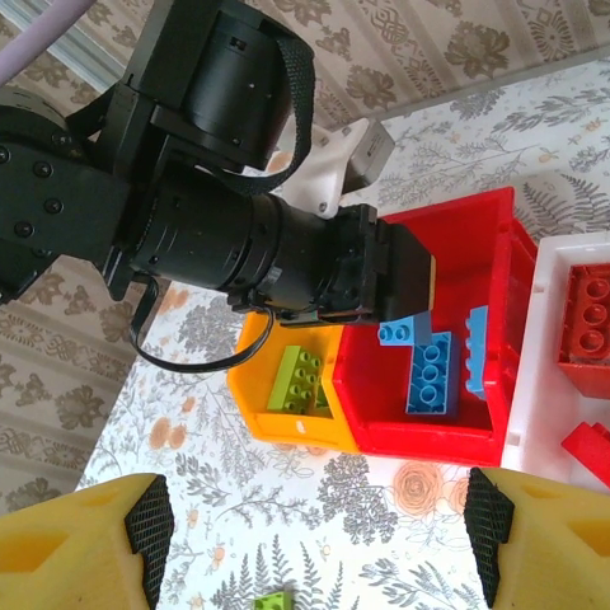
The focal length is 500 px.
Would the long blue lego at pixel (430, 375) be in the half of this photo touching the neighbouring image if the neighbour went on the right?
yes

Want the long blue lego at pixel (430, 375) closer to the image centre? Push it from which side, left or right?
right

